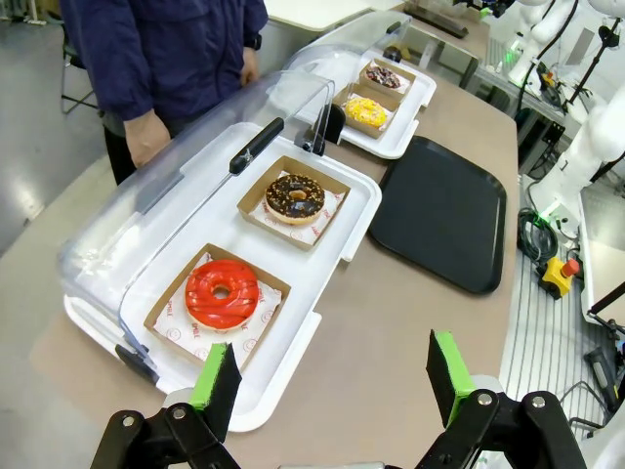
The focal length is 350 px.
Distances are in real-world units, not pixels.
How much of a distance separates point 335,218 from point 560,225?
76.6 cm

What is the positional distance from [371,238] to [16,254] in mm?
1758

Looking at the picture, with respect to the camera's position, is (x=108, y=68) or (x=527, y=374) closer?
(x=108, y=68)

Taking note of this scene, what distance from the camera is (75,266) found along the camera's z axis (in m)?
0.28

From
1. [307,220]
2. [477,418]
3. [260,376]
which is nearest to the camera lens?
[477,418]

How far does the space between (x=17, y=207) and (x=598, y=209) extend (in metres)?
2.63

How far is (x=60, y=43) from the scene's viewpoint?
220.2cm

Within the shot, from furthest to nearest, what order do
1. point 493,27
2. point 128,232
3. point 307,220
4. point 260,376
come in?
point 493,27
point 307,220
point 260,376
point 128,232

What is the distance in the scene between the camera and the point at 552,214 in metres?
0.89

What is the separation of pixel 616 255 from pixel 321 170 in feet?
3.16

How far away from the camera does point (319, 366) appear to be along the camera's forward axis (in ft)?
1.43

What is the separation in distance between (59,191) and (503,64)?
2.62 m

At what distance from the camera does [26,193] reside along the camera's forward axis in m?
1.44

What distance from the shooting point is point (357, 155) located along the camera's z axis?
67.6cm

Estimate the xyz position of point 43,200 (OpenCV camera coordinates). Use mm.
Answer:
(-1467, -277, 1457)

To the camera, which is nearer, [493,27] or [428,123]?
[428,123]

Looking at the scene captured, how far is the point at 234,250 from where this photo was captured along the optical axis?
497mm

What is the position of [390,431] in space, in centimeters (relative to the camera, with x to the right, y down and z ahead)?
(8.9, 22.6, 40.3)

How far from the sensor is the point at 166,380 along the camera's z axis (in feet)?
1.18

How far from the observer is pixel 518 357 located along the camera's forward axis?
2.124ft

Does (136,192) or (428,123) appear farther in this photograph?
(428,123)

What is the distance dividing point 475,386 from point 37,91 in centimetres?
308.7

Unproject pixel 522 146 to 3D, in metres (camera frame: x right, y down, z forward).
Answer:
(1.445, -0.759, 2.146)
